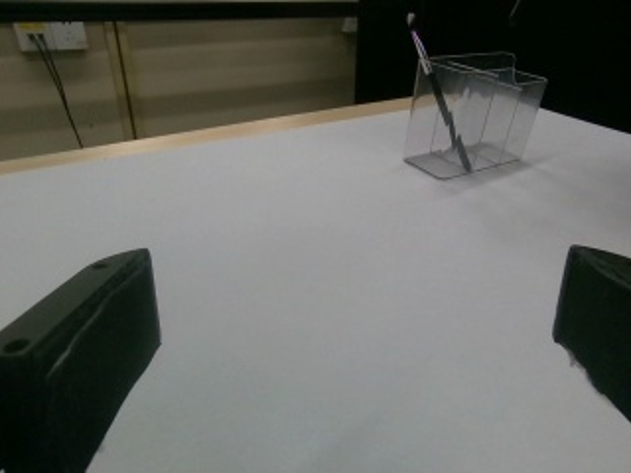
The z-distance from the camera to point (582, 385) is 21.2 cm.
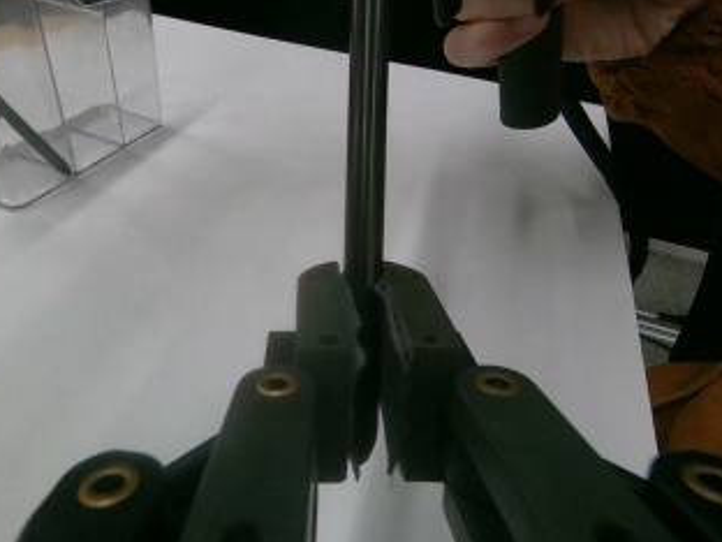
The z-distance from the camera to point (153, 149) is 30.9 cm.
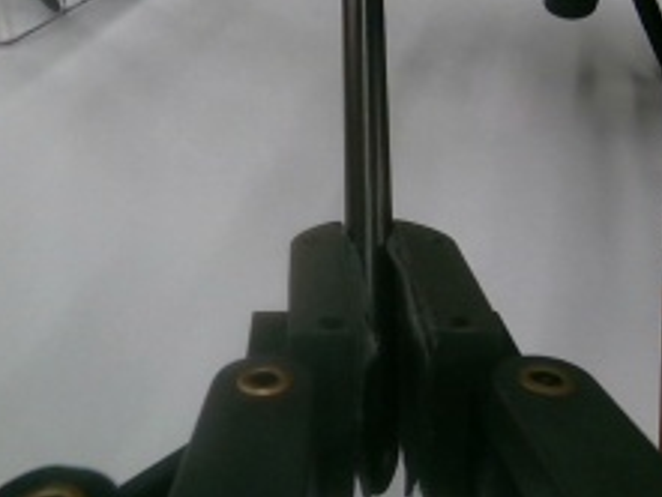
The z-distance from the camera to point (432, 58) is 36.0 cm.
